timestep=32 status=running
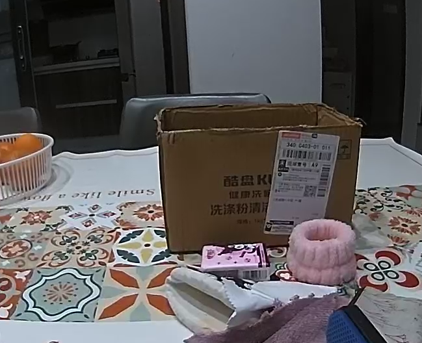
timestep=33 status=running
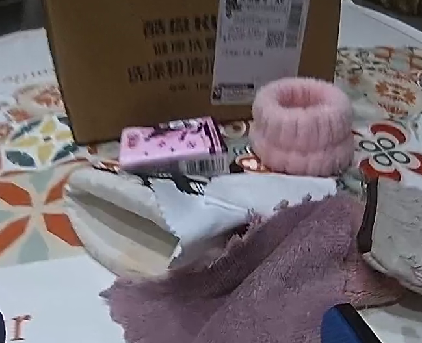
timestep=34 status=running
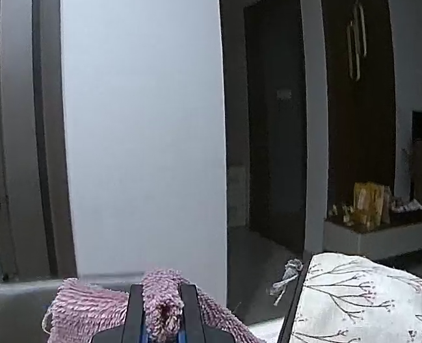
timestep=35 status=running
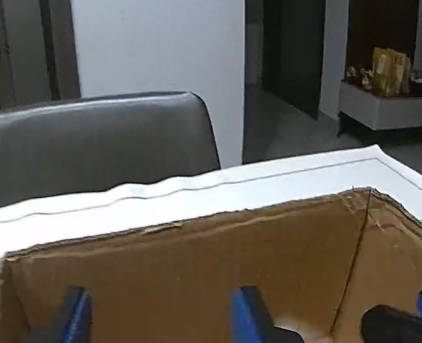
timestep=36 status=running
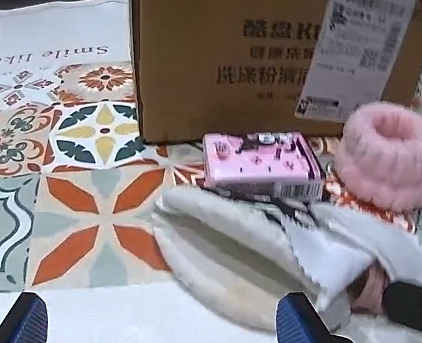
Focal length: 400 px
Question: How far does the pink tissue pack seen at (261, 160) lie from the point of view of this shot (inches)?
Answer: The depth is 9.6 inches.

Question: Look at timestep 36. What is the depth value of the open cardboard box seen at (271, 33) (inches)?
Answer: It's roughly 10.0 inches from the lens.

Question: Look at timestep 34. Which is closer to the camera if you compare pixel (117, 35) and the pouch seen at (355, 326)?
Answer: The pouch seen at (355, 326) is closer.

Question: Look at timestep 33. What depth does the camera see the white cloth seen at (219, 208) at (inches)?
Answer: 7.5 inches from the camera.

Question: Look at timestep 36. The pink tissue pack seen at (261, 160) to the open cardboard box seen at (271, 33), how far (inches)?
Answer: Roughly 3.4 inches in a straight line.

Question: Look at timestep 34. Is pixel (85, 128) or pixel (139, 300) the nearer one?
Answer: That's pixel (139, 300).

